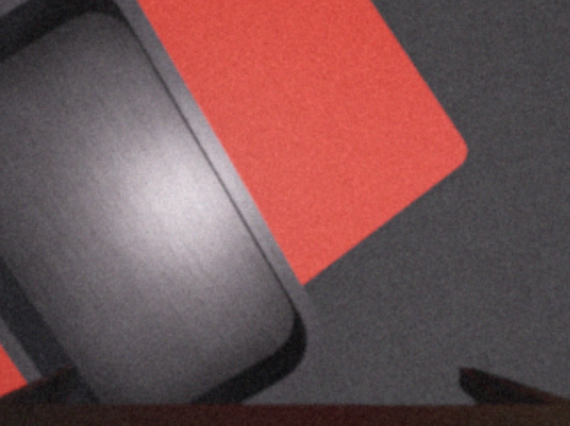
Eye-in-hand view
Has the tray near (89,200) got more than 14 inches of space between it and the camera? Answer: nope
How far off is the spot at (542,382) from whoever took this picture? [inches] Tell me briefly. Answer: Roughly 11.7 inches from the viewpoint.
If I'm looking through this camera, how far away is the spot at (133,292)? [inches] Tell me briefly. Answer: 9.8 inches from the camera.
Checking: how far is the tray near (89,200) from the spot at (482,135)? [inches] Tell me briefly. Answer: About 8.5 inches.
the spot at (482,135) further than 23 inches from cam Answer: nope
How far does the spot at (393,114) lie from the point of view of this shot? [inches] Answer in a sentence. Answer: It's about 10.7 inches away.
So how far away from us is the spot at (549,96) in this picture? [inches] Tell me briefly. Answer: 11.3 inches from the camera.
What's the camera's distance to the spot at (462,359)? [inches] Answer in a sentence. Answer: I'd say 11.3 inches.
